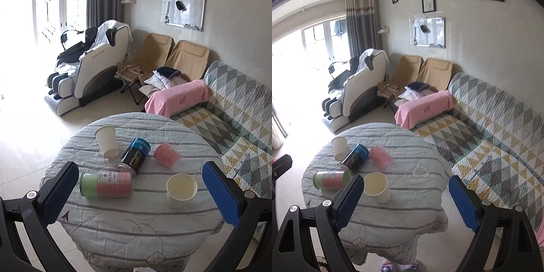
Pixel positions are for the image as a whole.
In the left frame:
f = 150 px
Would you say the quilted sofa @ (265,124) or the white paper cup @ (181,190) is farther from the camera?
quilted sofa
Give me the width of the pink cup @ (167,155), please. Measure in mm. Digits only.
72
